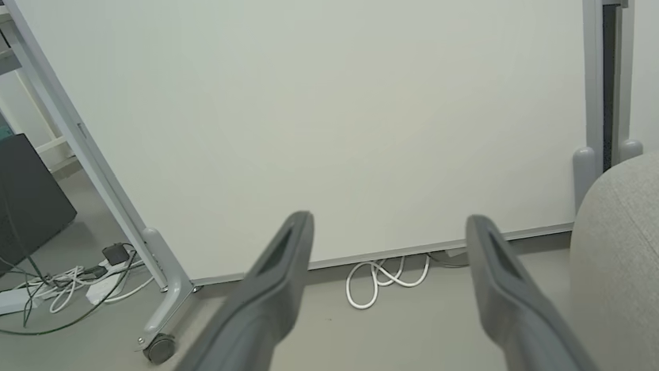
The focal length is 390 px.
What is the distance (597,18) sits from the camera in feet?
1.83

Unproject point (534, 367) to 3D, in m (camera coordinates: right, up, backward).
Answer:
(0.034, -0.030, -0.059)

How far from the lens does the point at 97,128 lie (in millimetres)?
878

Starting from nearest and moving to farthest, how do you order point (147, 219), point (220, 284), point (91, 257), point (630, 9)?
1. point (630, 9)
2. point (147, 219)
3. point (220, 284)
4. point (91, 257)

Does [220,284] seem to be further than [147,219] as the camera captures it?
Yes

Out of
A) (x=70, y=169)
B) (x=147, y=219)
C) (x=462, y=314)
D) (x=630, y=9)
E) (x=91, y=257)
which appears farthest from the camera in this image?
(x=70, y=169)

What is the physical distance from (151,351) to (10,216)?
1.33m

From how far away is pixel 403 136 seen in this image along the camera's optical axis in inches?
28.43

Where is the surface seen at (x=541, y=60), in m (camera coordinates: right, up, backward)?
(0.347, 0.208, -0.603)

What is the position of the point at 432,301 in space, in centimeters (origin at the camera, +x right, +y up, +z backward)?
(21.2, -24.2, -77.5)

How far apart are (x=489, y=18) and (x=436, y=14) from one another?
86mm

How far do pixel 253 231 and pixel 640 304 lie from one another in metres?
0.77

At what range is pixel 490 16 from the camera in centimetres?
59.5

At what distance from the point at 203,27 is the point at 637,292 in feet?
2.43

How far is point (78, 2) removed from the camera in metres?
0.76

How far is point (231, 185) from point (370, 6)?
1.504 ft

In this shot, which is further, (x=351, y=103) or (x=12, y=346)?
(x=12, y=346)

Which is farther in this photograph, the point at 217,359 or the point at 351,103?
the point at 351,103

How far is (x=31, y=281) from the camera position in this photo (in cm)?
154.8

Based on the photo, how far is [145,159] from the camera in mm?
887

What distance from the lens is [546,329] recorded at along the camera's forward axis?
0.06 m

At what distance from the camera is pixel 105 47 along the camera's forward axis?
2.580 feet

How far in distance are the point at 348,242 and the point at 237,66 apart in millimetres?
415
